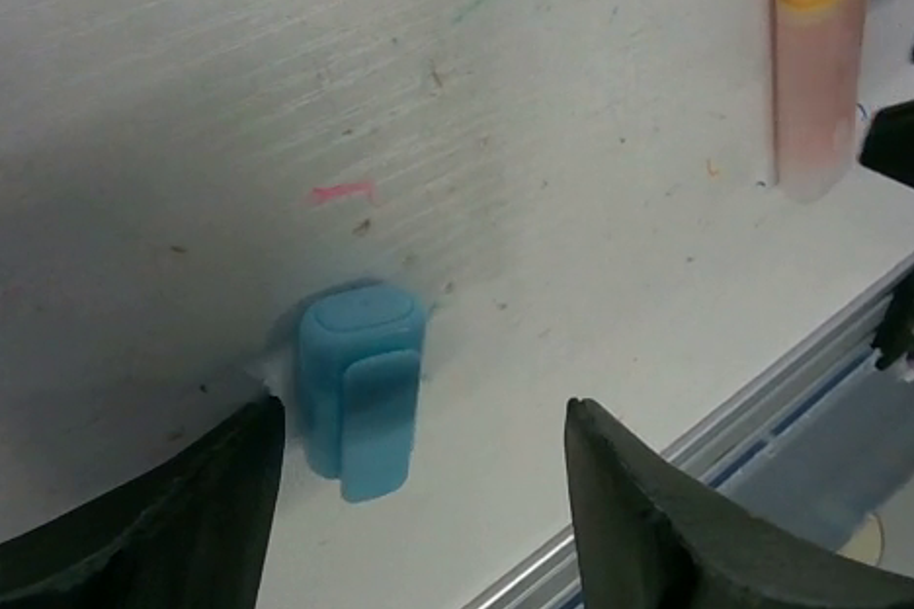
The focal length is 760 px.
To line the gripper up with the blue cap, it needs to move 1.2 cm left.
